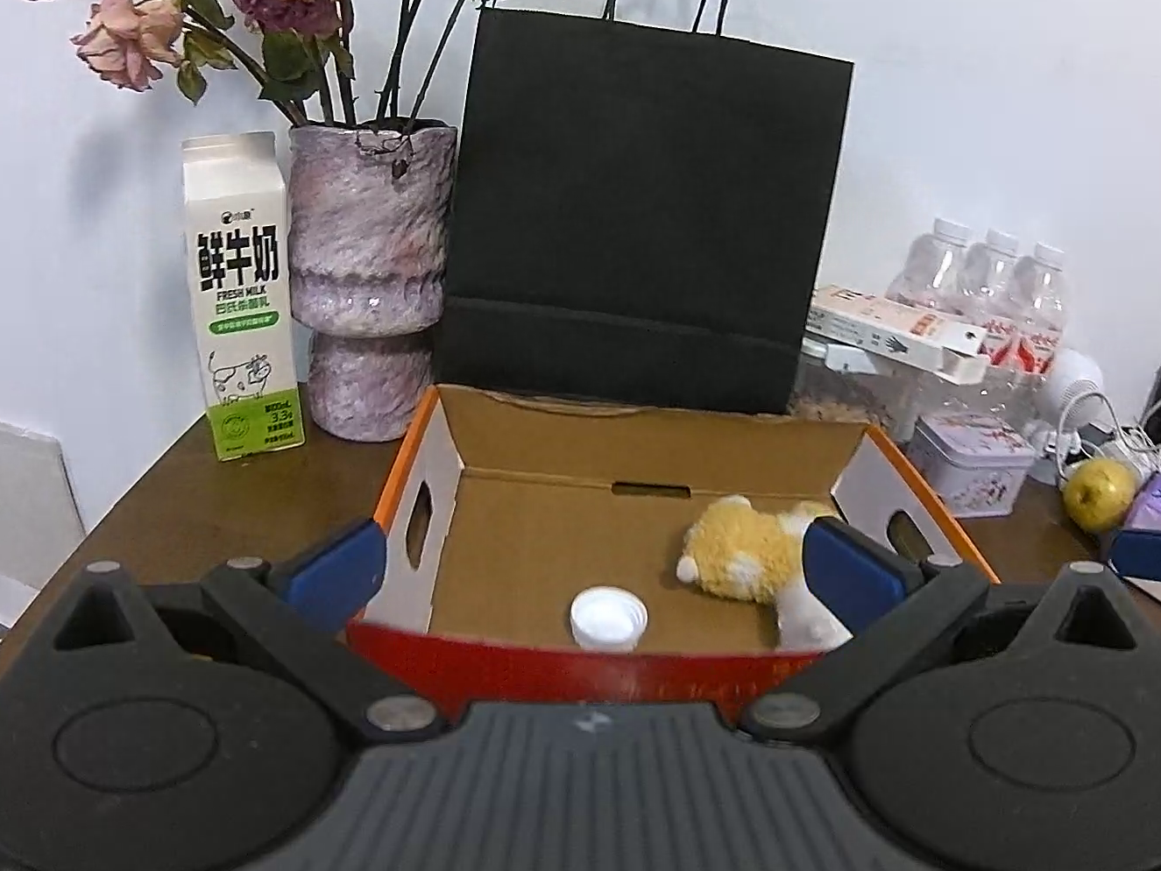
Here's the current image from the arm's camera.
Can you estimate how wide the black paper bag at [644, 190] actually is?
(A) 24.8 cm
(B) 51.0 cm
A
